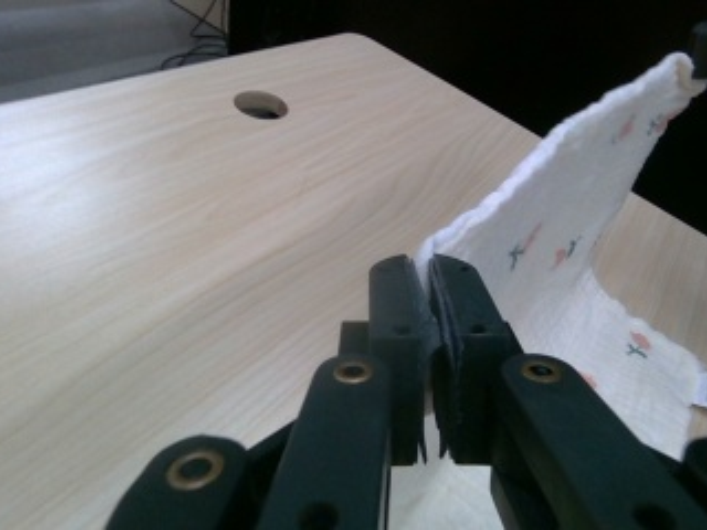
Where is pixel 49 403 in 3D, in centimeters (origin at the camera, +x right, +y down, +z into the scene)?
(-13.9, 6.4, 22.5)

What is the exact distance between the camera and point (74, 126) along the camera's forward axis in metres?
0.362

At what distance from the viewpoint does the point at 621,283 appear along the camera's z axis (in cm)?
39.2

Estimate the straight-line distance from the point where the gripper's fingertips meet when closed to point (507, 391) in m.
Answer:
0.048

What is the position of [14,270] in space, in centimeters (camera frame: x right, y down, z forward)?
(-18.5, 0.3, 26.8)

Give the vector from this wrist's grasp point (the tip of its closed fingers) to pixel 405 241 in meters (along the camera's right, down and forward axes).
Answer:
(0.025, -0.025, 0.249)

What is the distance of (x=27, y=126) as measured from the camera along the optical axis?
35.0 centimetres

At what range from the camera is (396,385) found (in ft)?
0.250

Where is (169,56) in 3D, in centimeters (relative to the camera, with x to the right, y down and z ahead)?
(-65.5, -74.4, 173.0)

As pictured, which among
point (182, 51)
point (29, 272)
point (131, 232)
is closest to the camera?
point (29, 272)

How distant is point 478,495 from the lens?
0.787ft

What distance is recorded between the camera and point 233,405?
24.4cm

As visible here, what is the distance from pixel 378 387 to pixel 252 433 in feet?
0.618

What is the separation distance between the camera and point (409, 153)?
450 millimetres

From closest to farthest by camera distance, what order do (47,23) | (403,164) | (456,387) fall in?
(456,387) → (403,164) → (47,23)

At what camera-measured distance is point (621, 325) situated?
1.160ft

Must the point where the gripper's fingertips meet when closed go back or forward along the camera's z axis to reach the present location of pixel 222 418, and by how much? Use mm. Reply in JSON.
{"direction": "forward", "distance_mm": 125}

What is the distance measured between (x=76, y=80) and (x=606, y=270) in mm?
1618

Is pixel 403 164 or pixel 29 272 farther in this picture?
pixel 403 164

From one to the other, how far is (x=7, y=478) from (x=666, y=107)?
344mm

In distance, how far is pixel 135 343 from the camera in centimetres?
25.5

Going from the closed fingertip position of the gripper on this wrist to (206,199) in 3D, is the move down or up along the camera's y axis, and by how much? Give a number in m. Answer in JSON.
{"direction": "up", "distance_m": 0.053}

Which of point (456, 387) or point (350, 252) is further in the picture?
point (350, 252)

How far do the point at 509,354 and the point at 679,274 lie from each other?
44.0 centimetres

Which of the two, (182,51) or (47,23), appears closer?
(47,23)

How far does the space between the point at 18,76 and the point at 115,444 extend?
157.9cm

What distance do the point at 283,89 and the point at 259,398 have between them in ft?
1.088
